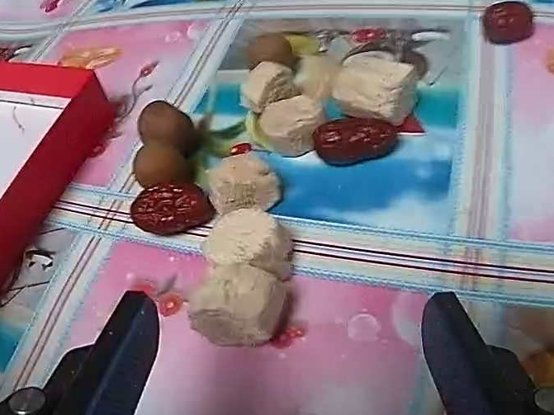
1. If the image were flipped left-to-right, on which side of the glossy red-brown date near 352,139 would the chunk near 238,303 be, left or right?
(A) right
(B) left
(A) right
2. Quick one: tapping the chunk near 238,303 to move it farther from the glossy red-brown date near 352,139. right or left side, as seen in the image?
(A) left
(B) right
(B) right
